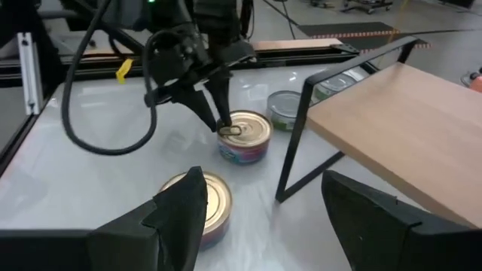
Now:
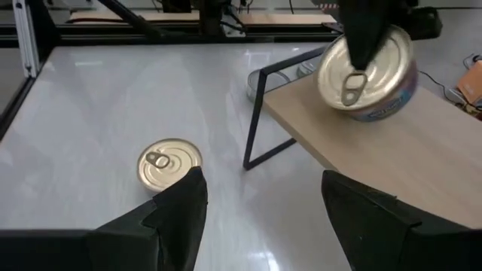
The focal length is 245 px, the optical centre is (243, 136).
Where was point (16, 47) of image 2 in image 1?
[20, 85]
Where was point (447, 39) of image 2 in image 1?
[437, 61]
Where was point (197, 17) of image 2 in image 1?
[206, 46]
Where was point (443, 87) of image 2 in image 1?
hidden
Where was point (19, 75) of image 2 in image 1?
[22, 115]
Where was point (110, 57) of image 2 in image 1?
[117, 90]
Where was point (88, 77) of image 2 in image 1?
[94, 111]
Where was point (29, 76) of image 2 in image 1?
[32, 113]
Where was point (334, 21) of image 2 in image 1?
[341, 43]
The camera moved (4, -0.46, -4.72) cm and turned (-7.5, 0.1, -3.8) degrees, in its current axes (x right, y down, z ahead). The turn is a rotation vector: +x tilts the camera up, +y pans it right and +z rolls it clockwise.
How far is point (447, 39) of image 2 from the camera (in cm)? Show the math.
Match in image 1: (437, 61)
Lens distortion: small
With the camera's turn undone = (437, 61) rotated by (7.5, -0.1, 3.8) degrees = (451, 38)
Shift in x = 451 - 447 = 4 px, too small to triangulate
Depth: about 271.5 cm
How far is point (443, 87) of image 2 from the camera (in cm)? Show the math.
Match in image 1: hidden, so can't triangulate
Depth: about 206.7 cm
